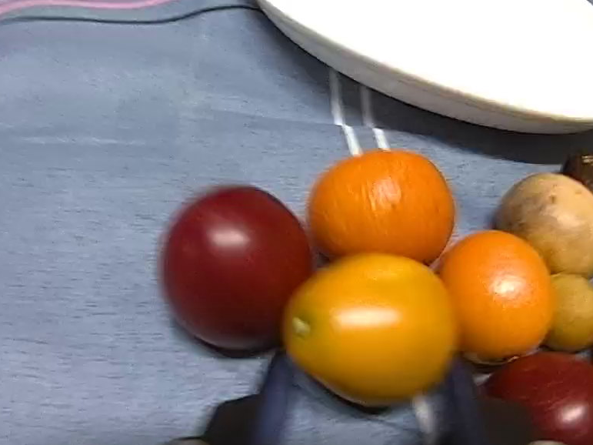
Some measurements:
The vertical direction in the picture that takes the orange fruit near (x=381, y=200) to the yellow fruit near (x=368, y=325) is down.
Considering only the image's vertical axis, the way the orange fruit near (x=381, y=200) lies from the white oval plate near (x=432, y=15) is down.
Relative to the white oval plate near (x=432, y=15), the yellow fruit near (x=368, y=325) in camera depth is closer.
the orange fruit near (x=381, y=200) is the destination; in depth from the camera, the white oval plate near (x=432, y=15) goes closer
